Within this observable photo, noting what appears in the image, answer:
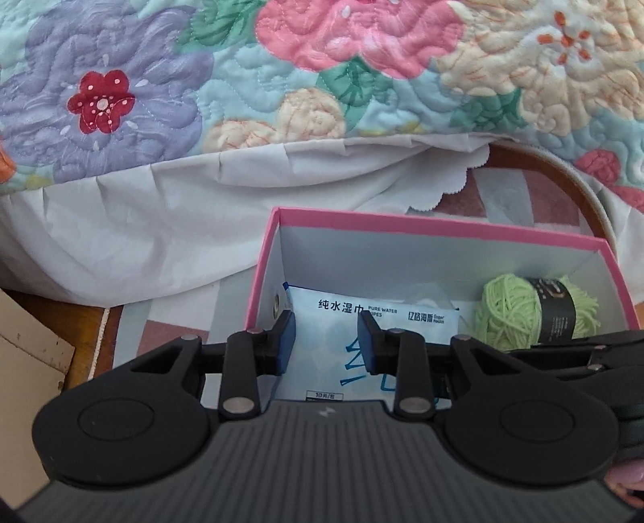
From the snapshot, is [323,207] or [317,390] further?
[323,207]

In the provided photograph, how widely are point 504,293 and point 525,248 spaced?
0.124ft

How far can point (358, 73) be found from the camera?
0.181 m

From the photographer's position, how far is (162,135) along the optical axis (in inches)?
6.93

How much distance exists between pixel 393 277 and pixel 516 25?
20.1 centimetres

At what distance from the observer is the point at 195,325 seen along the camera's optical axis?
239 millimetres

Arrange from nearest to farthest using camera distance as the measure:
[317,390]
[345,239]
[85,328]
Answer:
[317,390] < [345,239] < [85,328]

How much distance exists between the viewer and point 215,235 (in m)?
0.244

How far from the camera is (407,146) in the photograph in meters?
0.228

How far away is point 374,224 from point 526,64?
0.483 feet

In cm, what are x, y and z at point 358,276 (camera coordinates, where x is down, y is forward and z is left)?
(2.1, 22.9, -2.6)

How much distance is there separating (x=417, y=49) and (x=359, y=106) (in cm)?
6.1

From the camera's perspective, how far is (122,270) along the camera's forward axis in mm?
213

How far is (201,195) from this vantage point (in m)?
0.217

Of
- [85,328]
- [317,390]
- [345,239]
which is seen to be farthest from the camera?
[85,328]

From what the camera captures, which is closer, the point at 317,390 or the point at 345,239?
the point at 317,390

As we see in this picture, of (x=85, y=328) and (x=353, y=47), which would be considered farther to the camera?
(x=85, y=328)

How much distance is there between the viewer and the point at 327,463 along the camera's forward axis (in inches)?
1.75

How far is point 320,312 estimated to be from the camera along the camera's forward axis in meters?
0.156

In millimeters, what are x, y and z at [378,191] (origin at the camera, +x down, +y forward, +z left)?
(-56, 287, -52)

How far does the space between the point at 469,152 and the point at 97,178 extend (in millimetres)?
297

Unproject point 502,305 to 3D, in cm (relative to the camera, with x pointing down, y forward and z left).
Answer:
(4.2, 19.2, -13.2)
